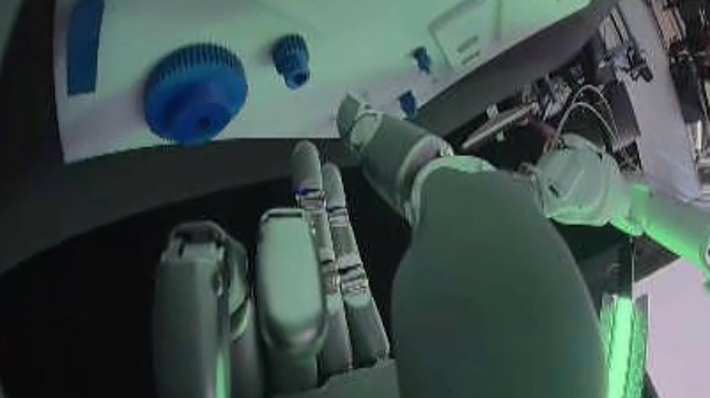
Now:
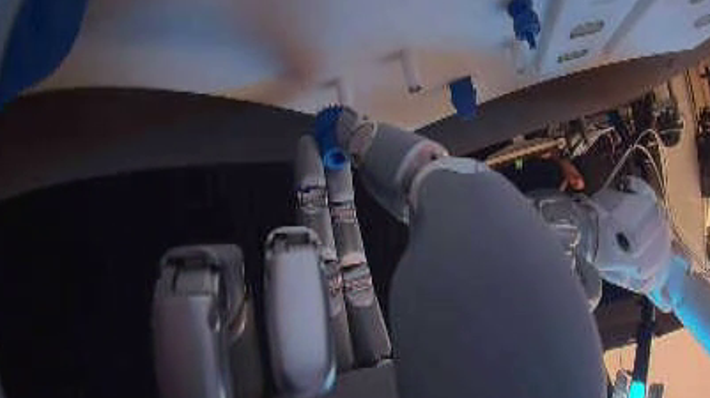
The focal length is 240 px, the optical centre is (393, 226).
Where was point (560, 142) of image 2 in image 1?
[533, 107]
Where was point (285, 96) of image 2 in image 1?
[301, 132]
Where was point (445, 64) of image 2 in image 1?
[389, 91]
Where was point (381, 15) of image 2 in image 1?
[346, 84]
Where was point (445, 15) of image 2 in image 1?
[379, 72]
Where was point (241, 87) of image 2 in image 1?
[278, 133]
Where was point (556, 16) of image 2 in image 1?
[442, 48]
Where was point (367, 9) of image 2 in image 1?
[339, 84]
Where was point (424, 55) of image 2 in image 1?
[374, 91]
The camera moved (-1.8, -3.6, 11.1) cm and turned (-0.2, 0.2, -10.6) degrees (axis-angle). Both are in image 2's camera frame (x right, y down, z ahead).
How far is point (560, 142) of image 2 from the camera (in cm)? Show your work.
Match in image 1: (533, 107)
Lens distortion: too large to triangulate
Estimated depth: about 133.5 cm
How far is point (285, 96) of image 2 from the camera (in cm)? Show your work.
Match in image 1: (301, 132)
Lens distortion: too large to triangulate
Estimated depth: about 13.2 cm
